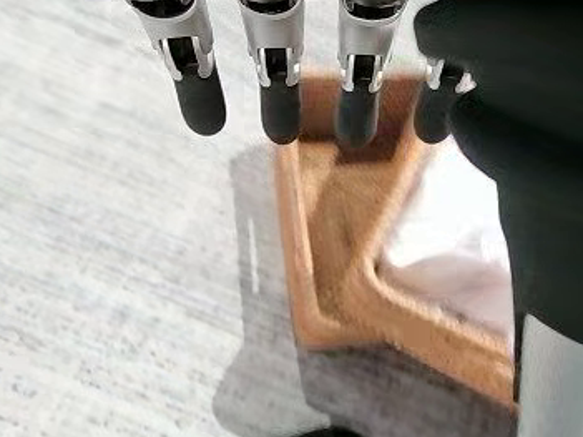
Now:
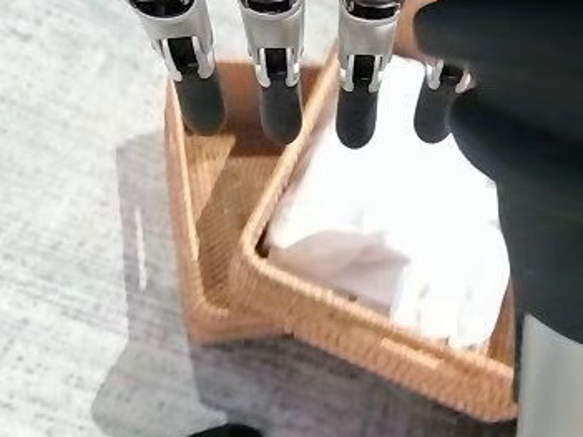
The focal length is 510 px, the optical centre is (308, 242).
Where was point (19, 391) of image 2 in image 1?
[152, 383]
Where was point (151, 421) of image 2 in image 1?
[263, 419]
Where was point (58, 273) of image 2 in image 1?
[184, 277]
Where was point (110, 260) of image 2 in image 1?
[227, 265]
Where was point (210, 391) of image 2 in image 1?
[315, 394]
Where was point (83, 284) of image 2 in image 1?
[205, 288]
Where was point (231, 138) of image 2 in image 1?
[330, 150]
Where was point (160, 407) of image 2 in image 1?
[270, 407]
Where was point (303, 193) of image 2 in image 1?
[416, 214]
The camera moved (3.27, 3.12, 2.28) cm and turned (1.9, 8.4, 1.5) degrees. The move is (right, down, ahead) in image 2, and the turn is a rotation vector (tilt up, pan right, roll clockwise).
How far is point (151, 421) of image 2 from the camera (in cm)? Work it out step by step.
Same point in image 1: (263, 419)
Lens distortion: small
Without the rotation = (263, 419) rotated by (-1.9, -8.4, -1.5) degrees = (190, 445)
Disparity in x = 190 - 151 = 39 px
Pixels from centre = 190 - 308 = -118 px
Depth = (focal length × move right - pixels from centre × move ahead) / disparity = (510 × 3.27 - (-118) × 2.28) / 39 = (1667.7 - (-269.04)) / 39 = 1936.74 / 39 = 49.7 cm
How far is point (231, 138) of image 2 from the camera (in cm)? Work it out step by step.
Same point in image 1: (330, 150)
Lens distortion: small
Without the rotation = (330, 150) rotated by (-1.9, -8.4, -1.5) degrees = (253, 167)
Disparity in y = 167 - 138 = 29 px
Pixels from centre = 167 - 242 = -75 px
Depth = (focal length × move down - pixels from centre × move ahead) / disparity = (510 × 3.12 - (-75) × 2.28) / 29 = (1591.2 - (-171)) / 29 = 1762.2 / 29 = 60.8 cm
